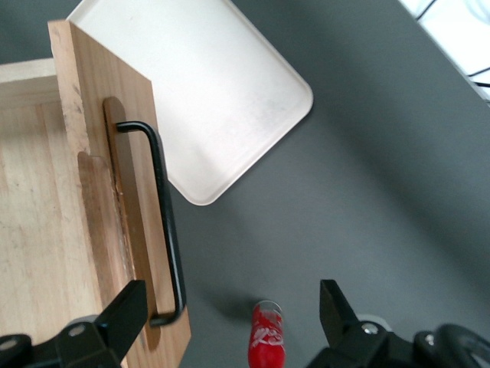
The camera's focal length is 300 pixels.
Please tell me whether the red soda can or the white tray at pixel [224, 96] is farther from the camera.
white tray

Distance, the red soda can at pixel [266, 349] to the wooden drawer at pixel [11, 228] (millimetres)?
337

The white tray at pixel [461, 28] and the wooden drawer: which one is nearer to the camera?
wooden drawer

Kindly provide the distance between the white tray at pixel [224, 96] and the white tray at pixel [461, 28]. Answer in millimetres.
382

